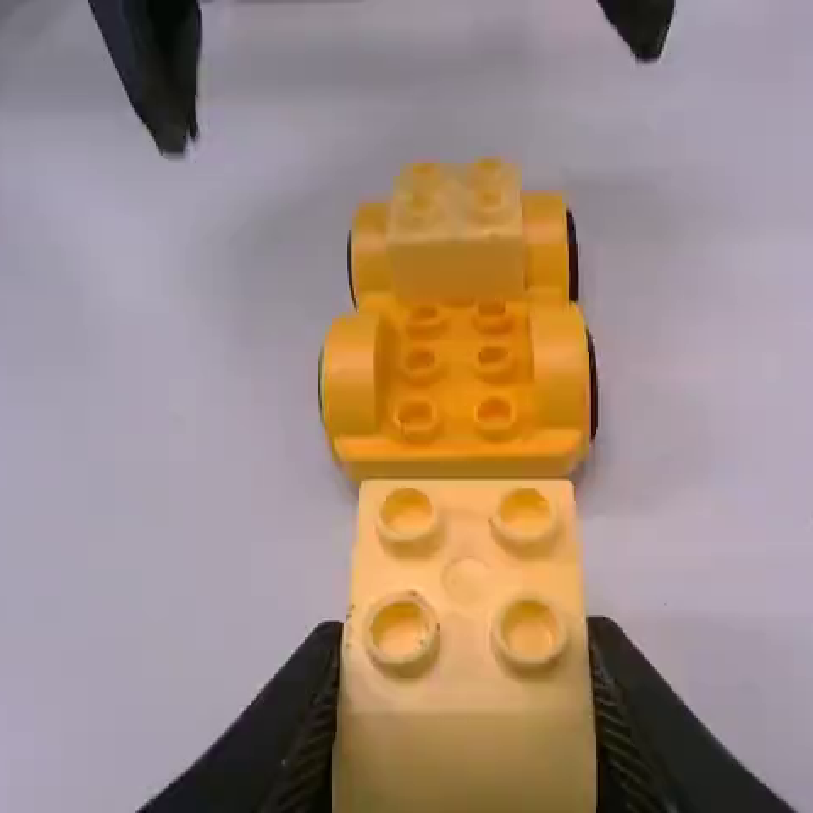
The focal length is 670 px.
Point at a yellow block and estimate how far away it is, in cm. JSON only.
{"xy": [464, 681], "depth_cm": 8.3}
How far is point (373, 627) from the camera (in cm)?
8.4
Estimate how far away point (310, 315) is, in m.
0.200
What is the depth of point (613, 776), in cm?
7.9
